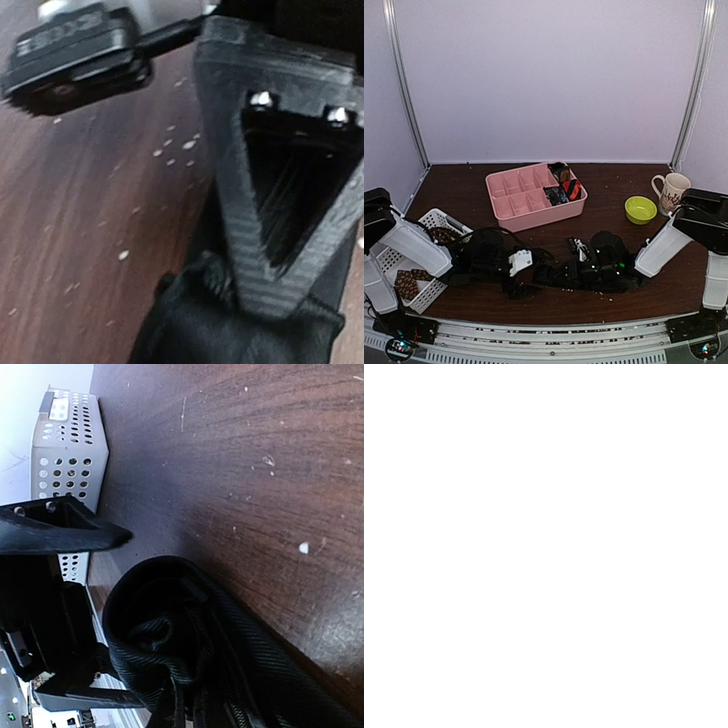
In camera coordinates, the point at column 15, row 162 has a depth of 213 millimeters.
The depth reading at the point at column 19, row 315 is 152 millimeters.
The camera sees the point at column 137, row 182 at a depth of 178 millimeters.
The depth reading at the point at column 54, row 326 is 145 millimeters.
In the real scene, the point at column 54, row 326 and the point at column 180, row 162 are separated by 91 millimeters, point to point.
